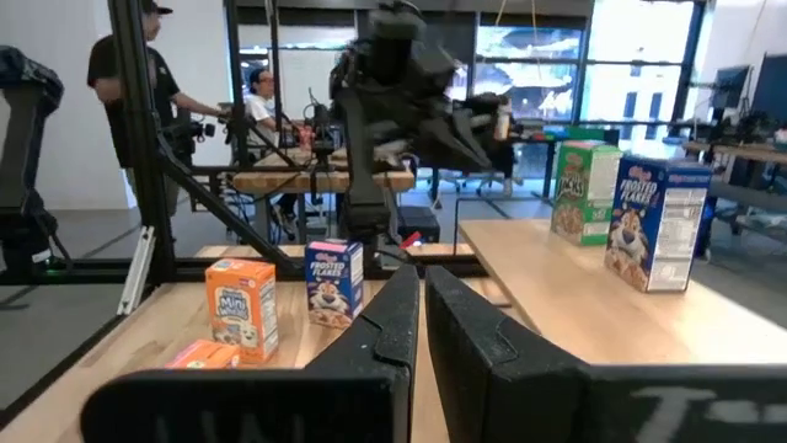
In three-dimensional space, how far apart are the blue cereal box at (662, 185) and the green cereal box at (588, 159)?
A: 7 centimeters
B: 13 centimeters
B
What is the maximum extent of the blue cereal box at (662, 185)?
A: 12 centimeters
B: 20 centimeters
A
How far is the orange box at (239, 278) from where the picture was taken?
A: 87 centimeters
B: 158 centimeters
C: 48 centimeters
C
